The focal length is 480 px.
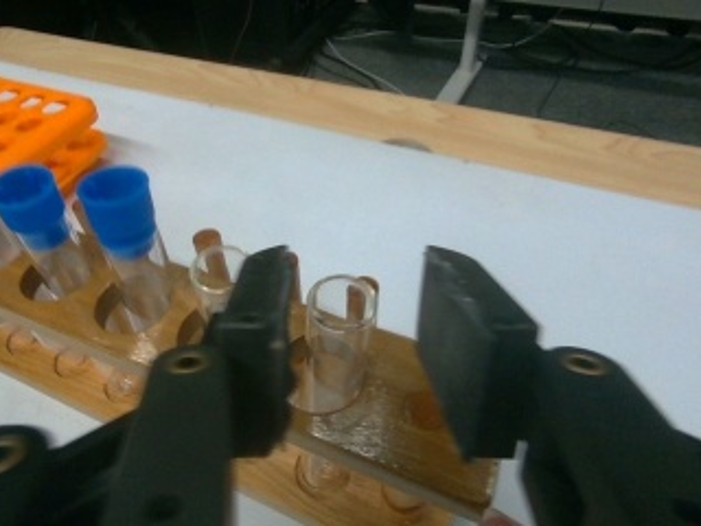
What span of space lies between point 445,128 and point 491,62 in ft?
4.944

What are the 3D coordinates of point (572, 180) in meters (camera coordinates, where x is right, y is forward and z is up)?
(0.147, 0.330, 0.055)

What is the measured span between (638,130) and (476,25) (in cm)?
55.9

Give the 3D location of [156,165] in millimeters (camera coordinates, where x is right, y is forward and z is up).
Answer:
(-134, 318, 68)

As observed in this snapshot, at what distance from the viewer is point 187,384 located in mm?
62

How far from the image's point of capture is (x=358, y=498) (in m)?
0.165

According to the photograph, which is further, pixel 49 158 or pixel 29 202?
pixel 49 158

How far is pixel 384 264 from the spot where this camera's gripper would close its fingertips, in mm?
145

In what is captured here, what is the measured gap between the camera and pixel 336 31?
6.233 ft

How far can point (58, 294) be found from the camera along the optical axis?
0.441ft

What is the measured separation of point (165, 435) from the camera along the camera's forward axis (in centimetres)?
5.3

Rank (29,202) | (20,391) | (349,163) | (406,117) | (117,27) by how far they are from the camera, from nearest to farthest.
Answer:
1. (29,202)
2. (20,391)
3. (349,163)
4. (406,117)
5. (117,27)

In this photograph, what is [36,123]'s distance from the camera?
0.276 meters

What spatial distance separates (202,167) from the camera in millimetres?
315

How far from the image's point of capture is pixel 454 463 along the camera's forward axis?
10.6 centimetres

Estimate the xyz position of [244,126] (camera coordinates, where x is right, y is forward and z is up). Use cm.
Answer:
(-7.9, 34.7, 10.2)

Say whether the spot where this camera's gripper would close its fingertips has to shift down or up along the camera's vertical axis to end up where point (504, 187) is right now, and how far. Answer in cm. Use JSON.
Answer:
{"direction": "up", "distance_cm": 5.2}

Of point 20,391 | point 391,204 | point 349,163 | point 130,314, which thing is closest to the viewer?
point 130,314

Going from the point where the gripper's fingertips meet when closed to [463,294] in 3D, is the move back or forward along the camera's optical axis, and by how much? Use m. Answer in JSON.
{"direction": "back", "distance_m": 0.031}

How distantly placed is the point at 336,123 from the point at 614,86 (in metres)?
1.529

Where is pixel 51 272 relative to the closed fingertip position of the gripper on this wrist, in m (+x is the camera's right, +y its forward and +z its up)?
(-0.084, 0.016, 0.004)

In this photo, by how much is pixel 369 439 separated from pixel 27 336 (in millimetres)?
183

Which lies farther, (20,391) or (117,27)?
(117,27)

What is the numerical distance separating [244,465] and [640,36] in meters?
2.117

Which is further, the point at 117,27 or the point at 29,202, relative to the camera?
the point at 117,27

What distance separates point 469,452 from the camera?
79mm

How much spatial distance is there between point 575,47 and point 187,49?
1.343m
